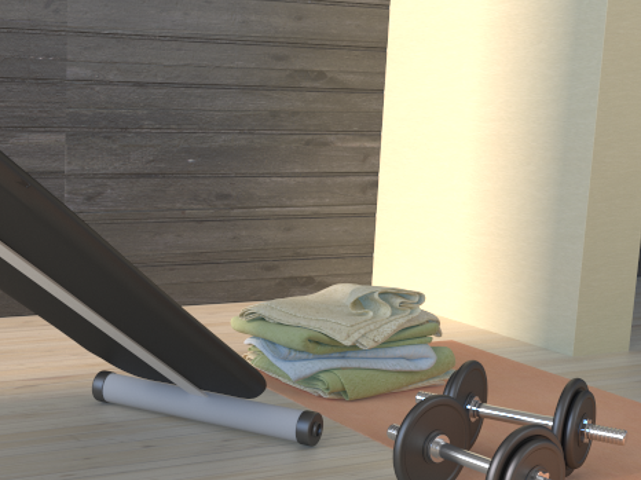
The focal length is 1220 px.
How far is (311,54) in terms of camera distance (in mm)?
3635

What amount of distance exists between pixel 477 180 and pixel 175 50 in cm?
91

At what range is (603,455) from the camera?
2.32 metres

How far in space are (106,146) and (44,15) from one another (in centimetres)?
39

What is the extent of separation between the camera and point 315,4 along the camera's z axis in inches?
143

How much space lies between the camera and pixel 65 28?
3209mm

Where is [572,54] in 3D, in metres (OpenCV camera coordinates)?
(0.62, -0.46, 3.14)

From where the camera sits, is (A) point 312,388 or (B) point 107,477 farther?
(A) point 312,388

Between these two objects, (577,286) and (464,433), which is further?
(577,286)

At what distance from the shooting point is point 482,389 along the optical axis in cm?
229

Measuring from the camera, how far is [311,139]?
12.1 feet

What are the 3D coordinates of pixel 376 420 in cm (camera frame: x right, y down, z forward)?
(11, 36, 246)

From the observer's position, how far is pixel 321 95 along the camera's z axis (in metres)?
3.67

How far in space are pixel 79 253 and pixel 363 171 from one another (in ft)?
7.10

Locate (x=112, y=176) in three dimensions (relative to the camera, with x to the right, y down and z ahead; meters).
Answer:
(-0.58, -0.18, 3.35)

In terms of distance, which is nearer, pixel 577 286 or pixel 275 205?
pixel 577 286

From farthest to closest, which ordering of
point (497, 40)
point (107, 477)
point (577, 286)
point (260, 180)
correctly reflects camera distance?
point (260, 180) → point (497, 40) → point (577, 286) → point (107, 477)

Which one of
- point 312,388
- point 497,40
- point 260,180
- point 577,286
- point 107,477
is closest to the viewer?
point 107,477

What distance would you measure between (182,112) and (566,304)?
1.17m

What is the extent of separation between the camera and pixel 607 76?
121 inches

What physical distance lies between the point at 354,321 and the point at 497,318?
2.82 ft

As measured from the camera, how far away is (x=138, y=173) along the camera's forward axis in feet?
11.1

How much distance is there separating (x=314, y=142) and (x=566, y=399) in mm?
1741
